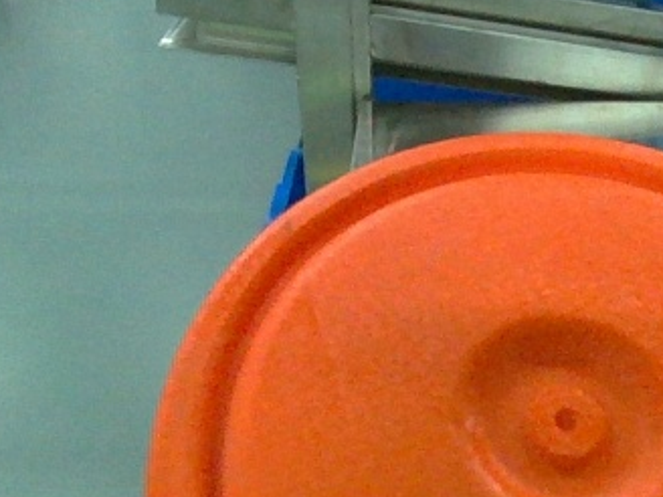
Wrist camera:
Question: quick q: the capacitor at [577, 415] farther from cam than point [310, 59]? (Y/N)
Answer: N

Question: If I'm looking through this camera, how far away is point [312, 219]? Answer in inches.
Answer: 3.3 inches

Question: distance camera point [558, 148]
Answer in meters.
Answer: 0.082 meters

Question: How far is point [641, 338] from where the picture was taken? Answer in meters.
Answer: 0.073 meters

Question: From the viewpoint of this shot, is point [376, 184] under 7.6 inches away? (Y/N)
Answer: Y

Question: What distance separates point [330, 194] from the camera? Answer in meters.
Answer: 0.090 meters

